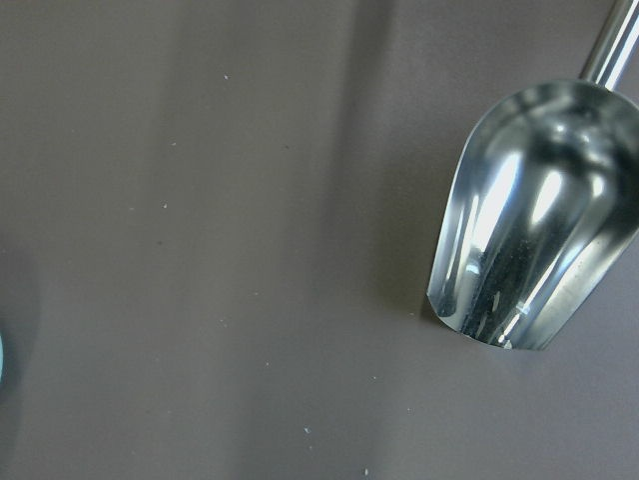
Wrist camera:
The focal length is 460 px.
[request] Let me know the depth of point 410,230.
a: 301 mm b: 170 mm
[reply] a: 301 mm
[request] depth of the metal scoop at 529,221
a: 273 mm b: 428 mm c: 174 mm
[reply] a: 273 mm
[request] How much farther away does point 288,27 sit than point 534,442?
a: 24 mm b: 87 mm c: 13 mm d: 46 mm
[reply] d: 46 mm
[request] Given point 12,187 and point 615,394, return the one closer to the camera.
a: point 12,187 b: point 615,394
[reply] b: point 615,394
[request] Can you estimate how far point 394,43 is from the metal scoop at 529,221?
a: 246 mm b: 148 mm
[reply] b: 148 mm
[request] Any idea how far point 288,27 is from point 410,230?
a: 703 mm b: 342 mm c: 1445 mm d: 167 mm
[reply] d: 167 mm
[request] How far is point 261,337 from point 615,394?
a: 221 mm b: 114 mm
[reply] a: 221 mm
